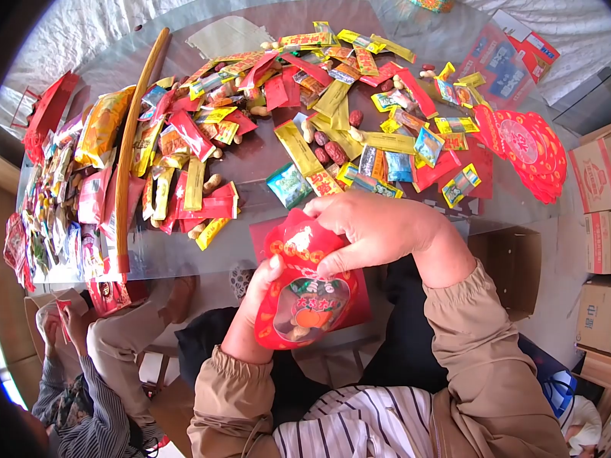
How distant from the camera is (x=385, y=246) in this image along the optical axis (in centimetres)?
20.6

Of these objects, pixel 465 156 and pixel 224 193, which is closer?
pixel 224 193

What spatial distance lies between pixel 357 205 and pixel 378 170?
153 mm

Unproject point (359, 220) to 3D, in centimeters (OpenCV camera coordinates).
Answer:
(4.8, -0.8, 20.8)

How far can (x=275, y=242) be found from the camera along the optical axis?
0.781 ft

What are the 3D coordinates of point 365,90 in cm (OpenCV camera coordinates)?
(10.1, -24.9, 35.8)

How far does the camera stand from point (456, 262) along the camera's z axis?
211 millimetres

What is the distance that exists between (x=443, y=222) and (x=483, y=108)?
36.7 cm

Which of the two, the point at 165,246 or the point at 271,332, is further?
the point at 165,246

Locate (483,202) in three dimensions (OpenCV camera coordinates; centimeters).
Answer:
(76.7, -12.1, 80.8)

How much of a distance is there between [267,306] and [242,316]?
6.2 cm

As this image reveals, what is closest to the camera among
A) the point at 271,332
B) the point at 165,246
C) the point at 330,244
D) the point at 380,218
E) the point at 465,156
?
the point at 380,218

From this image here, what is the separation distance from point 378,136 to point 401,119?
61 millimetres

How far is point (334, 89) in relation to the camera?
1.120 feet

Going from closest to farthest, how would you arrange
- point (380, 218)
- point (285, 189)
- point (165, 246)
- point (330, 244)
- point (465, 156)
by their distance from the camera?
point (380, 218) → point (330, 244) → point (285, 189) → point (465, 156) → point (165, 246)

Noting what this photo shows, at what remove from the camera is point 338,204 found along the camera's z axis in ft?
0.713

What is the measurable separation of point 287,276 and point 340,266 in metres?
0.061

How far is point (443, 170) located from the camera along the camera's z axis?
336mm

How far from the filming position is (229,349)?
0.280 metres

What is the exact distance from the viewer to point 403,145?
1.089 feet

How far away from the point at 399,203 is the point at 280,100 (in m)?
0.222

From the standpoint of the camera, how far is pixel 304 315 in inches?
10.87

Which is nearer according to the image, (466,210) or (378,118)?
(378,118)
